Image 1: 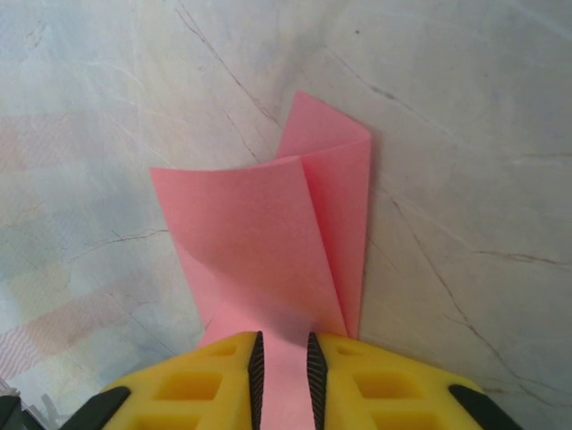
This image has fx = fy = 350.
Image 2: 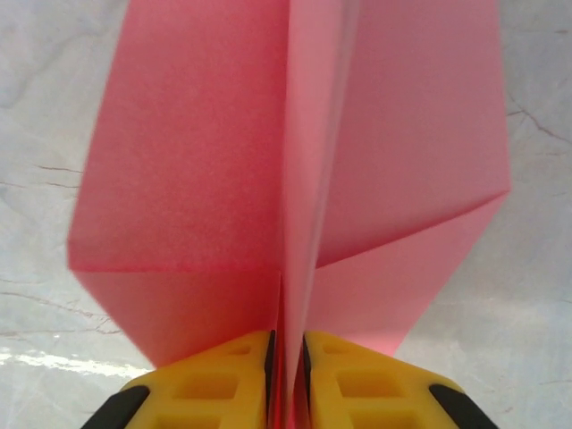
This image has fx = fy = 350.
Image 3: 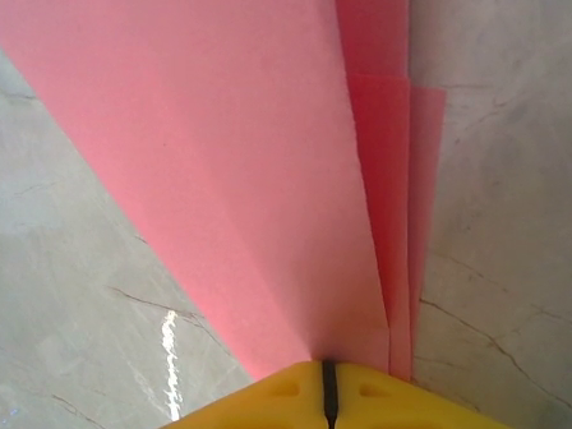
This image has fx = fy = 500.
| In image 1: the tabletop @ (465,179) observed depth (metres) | 0.06 |
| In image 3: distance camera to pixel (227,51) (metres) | 0.08 |
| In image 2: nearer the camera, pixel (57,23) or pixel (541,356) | pixel (57,23) |
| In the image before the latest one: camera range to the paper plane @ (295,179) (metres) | 0.09 |
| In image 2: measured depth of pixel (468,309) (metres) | 0.10 |
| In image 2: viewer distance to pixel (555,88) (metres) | 0.08 |
